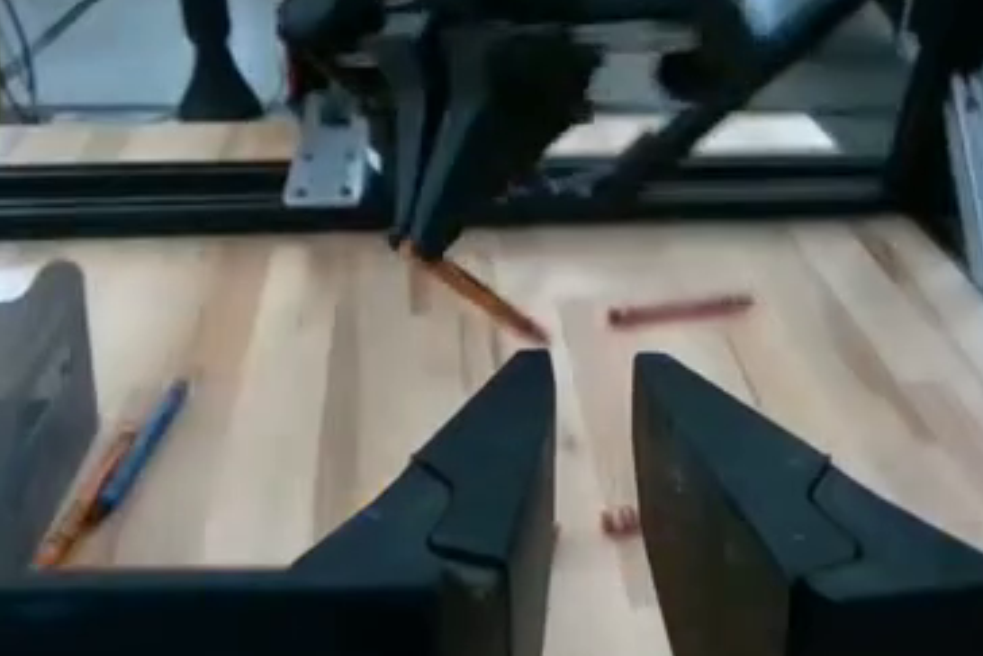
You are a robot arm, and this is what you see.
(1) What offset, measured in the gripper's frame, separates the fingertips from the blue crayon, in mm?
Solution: Left: 187mm, down: 180mm and forward: 237mm.
